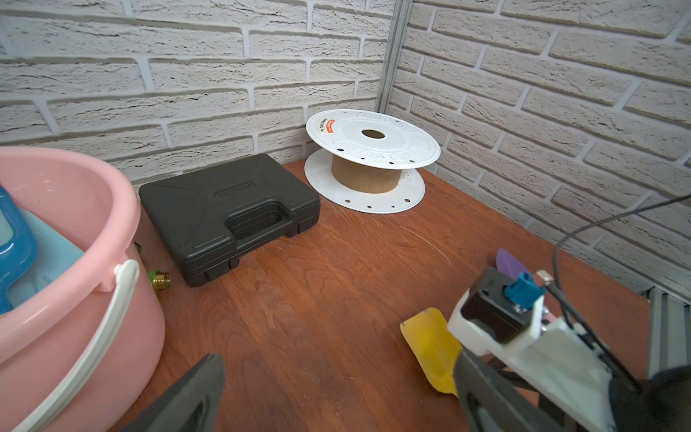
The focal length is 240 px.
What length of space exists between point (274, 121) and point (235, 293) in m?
0.40

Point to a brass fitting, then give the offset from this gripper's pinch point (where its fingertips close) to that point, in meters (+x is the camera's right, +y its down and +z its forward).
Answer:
(161, 279), offset (-0.233, 0.020, 0.220)

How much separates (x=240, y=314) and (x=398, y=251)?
0.27 metres

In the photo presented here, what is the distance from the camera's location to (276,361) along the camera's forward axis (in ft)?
0.92

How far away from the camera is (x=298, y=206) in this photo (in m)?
0.39

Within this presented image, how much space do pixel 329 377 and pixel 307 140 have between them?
54.1 centimetres

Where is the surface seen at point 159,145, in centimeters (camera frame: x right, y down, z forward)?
(-33.6, -13.4, 45.1)

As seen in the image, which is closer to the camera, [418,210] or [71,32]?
[71,32]

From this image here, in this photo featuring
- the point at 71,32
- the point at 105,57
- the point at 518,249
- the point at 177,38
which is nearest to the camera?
the point at 71,32

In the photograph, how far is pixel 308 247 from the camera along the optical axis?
40.6cm

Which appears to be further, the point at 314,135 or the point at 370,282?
the point at 314,135

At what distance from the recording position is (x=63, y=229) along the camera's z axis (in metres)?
0.24

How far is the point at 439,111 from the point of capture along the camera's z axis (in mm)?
658

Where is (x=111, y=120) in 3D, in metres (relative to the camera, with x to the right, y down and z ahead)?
(-0.369, -0.155, 0.391)

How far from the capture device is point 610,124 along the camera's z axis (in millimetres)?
436

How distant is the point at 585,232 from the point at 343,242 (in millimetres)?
521

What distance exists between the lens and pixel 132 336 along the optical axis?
0.20m

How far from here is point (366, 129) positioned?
0.56 meters
